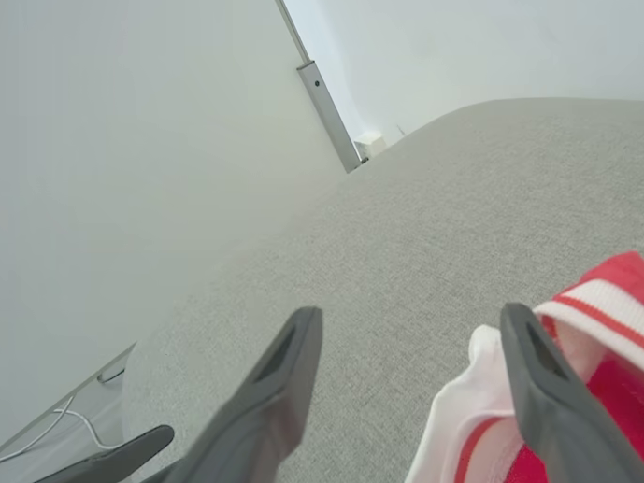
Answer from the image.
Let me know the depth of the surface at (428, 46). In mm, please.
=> 752 mm
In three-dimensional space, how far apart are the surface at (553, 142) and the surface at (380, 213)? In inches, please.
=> 5.2 in
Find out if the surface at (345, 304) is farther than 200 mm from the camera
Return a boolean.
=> true
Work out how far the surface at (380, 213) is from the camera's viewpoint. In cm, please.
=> 33.2 cm
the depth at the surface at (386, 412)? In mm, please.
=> 194 mm
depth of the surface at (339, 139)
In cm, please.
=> 105.7 cm
